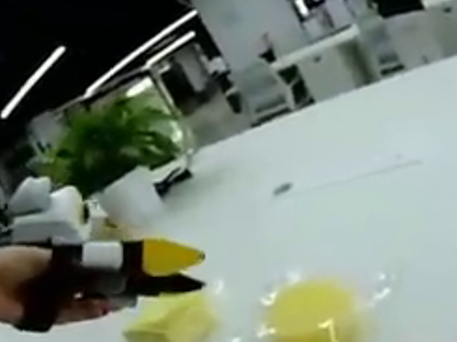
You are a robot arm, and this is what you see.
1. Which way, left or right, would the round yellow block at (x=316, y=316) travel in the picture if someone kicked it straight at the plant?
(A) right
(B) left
B
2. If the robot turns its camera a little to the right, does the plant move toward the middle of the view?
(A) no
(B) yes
A
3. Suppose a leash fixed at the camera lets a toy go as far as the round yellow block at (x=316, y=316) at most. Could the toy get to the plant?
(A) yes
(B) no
B
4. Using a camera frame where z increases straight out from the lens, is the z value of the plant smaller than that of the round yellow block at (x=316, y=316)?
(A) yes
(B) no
B
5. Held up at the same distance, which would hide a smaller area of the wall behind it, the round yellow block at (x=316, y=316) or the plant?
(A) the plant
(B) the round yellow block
B
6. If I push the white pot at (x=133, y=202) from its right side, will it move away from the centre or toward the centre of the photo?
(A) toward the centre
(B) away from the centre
B
